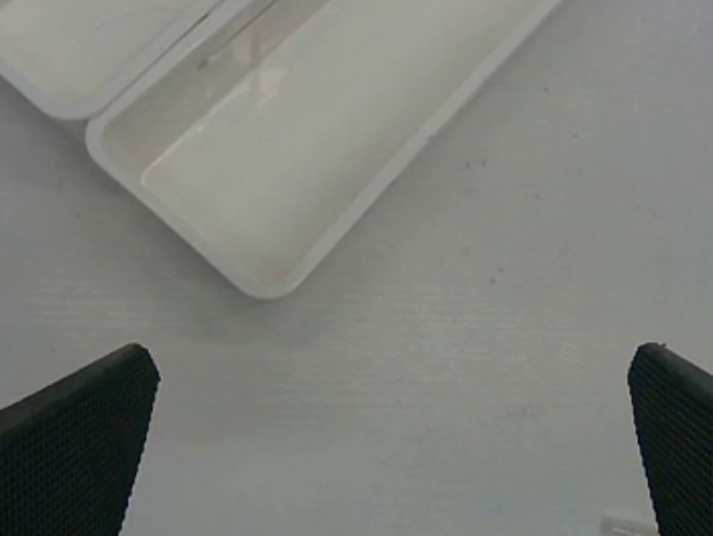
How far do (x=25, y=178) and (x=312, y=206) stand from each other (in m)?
0.12

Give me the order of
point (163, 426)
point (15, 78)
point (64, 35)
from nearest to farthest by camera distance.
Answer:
1. point (15, 78)
2. point (163, 426)
3. point (64, 35)

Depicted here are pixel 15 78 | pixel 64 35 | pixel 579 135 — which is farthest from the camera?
pixel 579 135

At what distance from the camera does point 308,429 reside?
0.34 metres

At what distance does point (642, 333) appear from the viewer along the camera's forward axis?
375 millimetres

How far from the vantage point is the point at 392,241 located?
368mm

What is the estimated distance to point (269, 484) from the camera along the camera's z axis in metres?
0.34

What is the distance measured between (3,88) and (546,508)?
0.30 metres

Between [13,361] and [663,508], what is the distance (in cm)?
27.9

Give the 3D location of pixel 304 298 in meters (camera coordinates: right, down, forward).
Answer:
(-0.022, 0.014, 0.356)

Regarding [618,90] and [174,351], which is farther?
[618,90]

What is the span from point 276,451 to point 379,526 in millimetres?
54

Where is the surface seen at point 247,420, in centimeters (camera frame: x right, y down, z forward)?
(-4.5, 6.4, 34.1)

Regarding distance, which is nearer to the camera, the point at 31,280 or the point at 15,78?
the point at 15,78

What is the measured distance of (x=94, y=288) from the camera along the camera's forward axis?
34.5 cm

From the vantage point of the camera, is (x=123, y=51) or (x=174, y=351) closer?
(x=174, y=351)

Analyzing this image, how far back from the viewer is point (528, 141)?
0.39 metres

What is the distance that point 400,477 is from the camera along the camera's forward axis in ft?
1.13

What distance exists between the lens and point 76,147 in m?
0.36

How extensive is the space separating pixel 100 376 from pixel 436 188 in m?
0.26

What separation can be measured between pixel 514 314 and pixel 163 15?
0.21 m

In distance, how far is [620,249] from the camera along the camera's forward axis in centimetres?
38.3

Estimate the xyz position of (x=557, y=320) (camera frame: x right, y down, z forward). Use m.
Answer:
(0.095, 0.025, 0.370)
